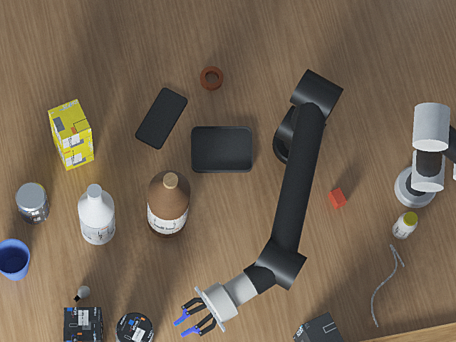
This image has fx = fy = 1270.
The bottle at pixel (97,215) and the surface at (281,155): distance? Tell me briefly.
Going straight from the bottle at pixel (97,215) to the surface at (281,155) covers 48 centimetres.
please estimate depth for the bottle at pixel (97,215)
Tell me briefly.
The bottle at pixel (97,215) is at a depth of 263 centimetres.
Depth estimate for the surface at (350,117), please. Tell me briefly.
The surface at (350,117) has a depth from the camera of 295 centimetres.
